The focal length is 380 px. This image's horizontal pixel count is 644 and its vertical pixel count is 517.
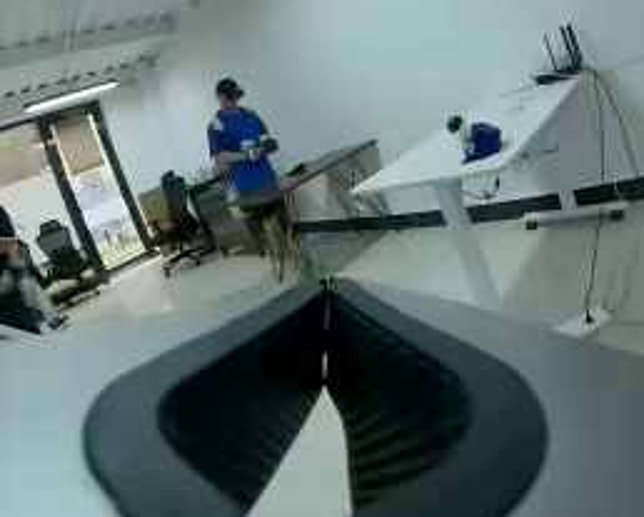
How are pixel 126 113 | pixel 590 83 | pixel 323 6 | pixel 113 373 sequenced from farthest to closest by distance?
pixel 126 113, pixel 323 6, pixel 590 83, pixel 113 373

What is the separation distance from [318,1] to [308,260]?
177.0 centimetres

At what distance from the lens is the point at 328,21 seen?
6.920 feet

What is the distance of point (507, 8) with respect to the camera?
1.39 meters

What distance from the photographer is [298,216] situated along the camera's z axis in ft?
11.25

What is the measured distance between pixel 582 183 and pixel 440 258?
2.721 feet

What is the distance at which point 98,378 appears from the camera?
0.07 metres

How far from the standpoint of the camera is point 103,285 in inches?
174.41

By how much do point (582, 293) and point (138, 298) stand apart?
3.57 metres

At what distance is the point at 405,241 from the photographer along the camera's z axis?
96.76 inches

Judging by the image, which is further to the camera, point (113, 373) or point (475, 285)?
point (475, 285)

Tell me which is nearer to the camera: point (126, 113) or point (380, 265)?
point (380, 265)

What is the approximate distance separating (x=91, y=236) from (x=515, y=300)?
462.5cm

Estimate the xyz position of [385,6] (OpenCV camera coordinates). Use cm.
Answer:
(37.1, -140.3, 179.2)

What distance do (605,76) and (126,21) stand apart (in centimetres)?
405.8

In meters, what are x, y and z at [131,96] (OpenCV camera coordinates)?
(-2.565, -1.944, 4.362)

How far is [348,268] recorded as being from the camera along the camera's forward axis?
2478 millimetres

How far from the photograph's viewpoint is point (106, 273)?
454.7 cm

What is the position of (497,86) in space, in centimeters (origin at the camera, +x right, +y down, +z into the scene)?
(91.5, -81.9, 167.0)

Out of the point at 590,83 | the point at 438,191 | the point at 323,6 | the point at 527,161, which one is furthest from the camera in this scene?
the point at 323,6

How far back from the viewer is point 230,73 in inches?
123.47

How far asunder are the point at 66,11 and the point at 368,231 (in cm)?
314.9

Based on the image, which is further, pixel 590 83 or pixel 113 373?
pixel 590 83
